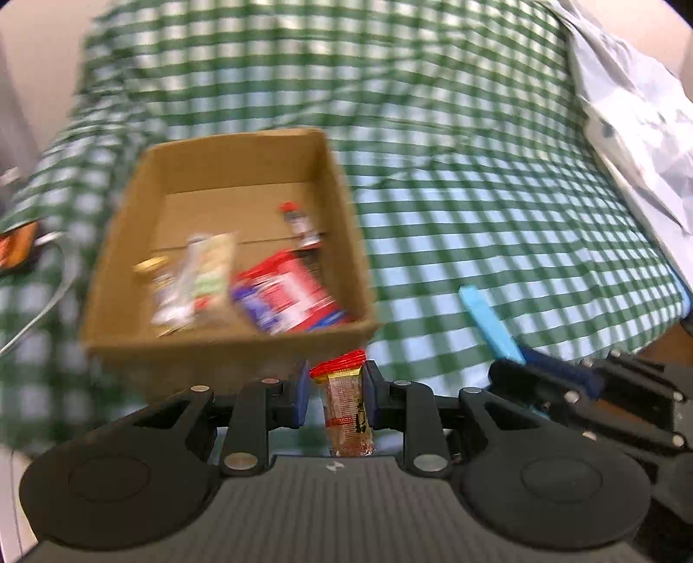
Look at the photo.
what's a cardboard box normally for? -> Storing or carrying things.
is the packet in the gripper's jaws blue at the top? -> No, its top is red.
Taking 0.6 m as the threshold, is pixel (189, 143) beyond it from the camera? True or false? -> False
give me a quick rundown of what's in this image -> A black gripper holds a small red-topped packet in front of an open box of packaged items on a checked cloth, with another robot arm at the right.
